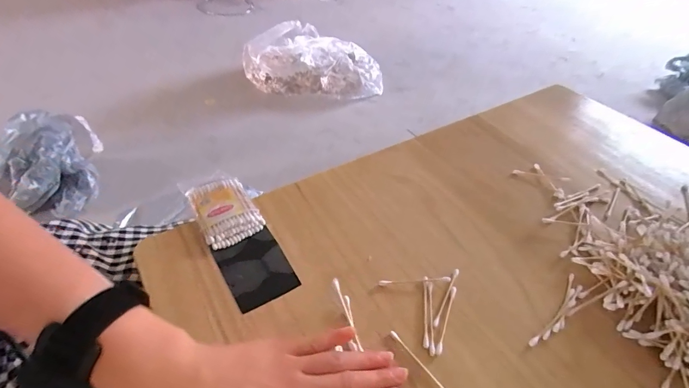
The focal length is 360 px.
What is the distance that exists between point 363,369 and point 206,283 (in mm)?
166

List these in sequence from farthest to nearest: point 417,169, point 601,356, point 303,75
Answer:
point 303,75
point 417,169
point 601,356

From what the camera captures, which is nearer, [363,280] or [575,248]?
[363,280]

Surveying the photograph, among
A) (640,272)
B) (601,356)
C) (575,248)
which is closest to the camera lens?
(601,356)

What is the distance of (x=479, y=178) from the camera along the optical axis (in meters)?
0.479

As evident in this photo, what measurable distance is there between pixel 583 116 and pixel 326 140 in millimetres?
1204

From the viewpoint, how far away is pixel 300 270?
0.359 metres

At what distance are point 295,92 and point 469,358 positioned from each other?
149.9 centimetres

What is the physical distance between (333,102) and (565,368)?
56.60 inches

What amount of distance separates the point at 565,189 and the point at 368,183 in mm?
260

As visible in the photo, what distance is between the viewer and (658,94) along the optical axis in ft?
5.713

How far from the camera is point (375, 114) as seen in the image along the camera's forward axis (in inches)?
64.19

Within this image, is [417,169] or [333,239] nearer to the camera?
[333,239]

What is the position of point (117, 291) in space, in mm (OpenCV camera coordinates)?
(-155, 66, 242)

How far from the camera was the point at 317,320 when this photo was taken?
1.032ft

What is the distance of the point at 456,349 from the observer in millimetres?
314

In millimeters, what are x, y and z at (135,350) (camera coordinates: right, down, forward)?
(-128, 96, 219)

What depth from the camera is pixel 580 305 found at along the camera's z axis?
35.0cm

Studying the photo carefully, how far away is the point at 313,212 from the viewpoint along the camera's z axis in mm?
423

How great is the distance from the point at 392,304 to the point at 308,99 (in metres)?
1.426

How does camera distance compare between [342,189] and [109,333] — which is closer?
[109,333]

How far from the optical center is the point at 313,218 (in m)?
0.416

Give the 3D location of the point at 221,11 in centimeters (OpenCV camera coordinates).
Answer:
(-79.2, -117.9, 230.2)
